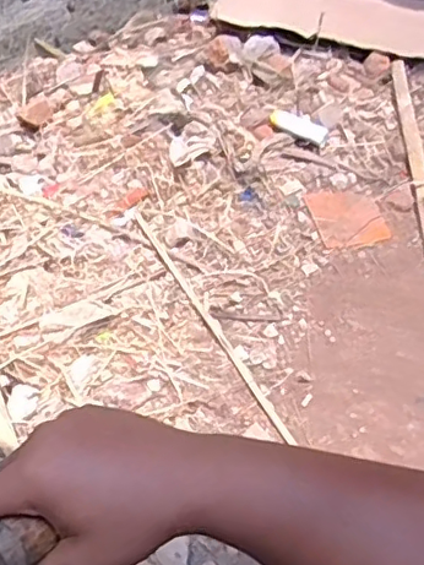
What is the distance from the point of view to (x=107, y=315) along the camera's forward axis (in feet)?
3.622

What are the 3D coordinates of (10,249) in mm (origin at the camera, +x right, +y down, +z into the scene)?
(-357, -56, 1198)

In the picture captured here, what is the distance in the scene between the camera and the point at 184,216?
1263 mm

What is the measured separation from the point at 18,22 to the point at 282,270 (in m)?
0.897

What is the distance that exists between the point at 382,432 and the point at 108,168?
2.360ft

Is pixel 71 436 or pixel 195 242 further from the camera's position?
pixel 195 242

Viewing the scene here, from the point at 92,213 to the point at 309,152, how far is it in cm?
45.8

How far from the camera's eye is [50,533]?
349mm

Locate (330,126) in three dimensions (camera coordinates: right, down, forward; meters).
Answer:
(0.235, -0.308, 1.432)

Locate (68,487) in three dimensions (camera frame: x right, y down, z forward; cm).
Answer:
(-7.4, 10.5, 33.7)

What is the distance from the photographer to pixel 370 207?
1.304 meters

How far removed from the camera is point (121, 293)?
3.756ft

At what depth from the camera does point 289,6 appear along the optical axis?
173.2 cm

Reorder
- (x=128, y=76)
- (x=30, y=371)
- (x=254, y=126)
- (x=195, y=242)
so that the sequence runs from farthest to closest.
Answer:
1. (x=128, y=76)
2. (x=254, y=126)
3. (x=195, y=242)
4. (x=30, y=371)

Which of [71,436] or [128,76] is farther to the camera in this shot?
[128,76]

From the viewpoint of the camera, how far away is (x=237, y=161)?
1325 mm

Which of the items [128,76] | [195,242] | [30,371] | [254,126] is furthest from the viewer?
[128,76]

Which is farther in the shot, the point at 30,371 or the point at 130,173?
the point at 130,173

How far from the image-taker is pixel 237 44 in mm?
1565

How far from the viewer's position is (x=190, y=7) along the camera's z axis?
1.815 metres

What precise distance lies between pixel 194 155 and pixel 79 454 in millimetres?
1037

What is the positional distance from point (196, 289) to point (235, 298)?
6.8 cm

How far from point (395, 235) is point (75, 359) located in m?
0.610
